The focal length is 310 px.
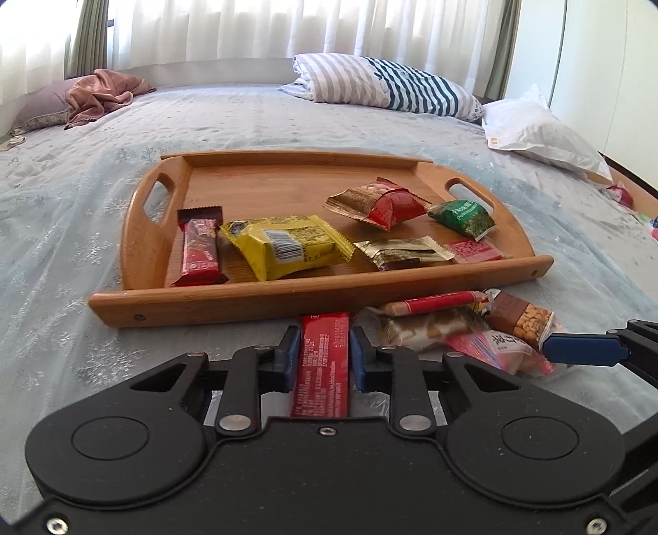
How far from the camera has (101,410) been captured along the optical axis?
0.051m

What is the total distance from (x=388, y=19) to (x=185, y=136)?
4.698 feet

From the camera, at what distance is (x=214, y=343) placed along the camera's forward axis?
15.9 centimetres

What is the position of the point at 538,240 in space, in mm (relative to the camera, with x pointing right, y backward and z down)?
(265, -321, -23)

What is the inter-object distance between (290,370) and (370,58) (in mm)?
1512

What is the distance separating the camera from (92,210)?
0.234 metres

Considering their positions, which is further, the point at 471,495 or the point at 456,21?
the point at 456,21

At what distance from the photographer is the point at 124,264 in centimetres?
16.0

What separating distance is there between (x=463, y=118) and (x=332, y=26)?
2.632ft

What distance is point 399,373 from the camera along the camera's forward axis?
85 millimetres

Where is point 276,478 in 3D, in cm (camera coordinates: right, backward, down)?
(-0.9, -4.5, 3.9)

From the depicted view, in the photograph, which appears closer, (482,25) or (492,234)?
(492,234)

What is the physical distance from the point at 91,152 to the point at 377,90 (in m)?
0.996

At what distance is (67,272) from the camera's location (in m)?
0.168

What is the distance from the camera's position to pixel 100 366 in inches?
5.04

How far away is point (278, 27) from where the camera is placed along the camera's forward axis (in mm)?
1196

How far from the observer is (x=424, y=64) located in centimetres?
142.7

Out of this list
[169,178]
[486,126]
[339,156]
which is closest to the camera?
[169,178]

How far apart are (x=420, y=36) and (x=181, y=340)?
72.35 inches

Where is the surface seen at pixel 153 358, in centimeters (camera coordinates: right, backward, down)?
(-9.6, -14.3, 5.4)

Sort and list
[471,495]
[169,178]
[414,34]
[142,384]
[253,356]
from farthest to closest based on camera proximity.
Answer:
[414,34], [169,178], [253,356], [142,384], [471,495]

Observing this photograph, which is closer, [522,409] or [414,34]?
[522,409]

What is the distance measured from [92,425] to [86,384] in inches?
4.31
